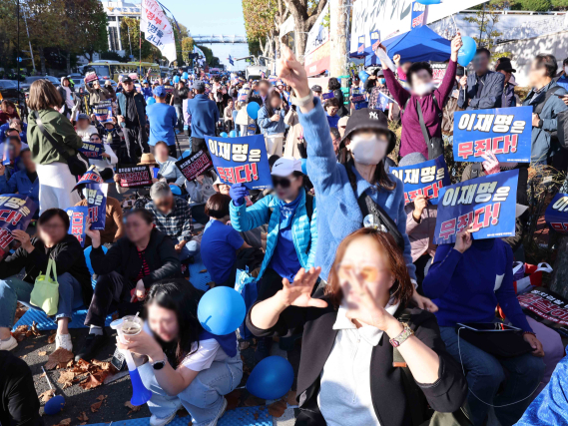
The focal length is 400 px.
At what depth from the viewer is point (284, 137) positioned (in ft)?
27.1

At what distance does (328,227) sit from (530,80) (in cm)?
479

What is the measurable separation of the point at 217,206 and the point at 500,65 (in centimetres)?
508

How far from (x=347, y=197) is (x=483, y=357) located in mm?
1253

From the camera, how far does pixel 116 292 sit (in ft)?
11.8

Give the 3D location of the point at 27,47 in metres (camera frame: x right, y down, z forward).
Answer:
(-26.29, -17.00, 41.60)

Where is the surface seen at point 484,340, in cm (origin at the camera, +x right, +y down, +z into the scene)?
(119, 76, 233)

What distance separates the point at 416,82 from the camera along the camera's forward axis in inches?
156

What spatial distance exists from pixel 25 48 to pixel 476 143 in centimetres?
4988

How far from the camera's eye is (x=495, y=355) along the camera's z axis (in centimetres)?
233

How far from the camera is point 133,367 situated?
2272 millimetres

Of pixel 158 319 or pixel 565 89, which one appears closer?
pixel 158 319

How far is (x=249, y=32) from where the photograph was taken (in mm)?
47065

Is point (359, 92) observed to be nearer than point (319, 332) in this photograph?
No

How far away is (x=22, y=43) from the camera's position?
3840 centimetres

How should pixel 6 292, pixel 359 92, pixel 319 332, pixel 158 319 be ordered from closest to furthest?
1. pixel 319 332
2. pixel 158 319
3. pixel 6 292
4. pixel 359 92

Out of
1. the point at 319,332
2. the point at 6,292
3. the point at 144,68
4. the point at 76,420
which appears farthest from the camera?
the point at 144,68

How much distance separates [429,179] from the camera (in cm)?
331

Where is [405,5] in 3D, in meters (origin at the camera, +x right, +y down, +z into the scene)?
(2.21, -3.76, 7.17)

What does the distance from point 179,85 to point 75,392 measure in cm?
1187

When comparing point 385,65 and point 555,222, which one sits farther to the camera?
point 385,65

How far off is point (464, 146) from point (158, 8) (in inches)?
453

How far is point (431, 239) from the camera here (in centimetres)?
335
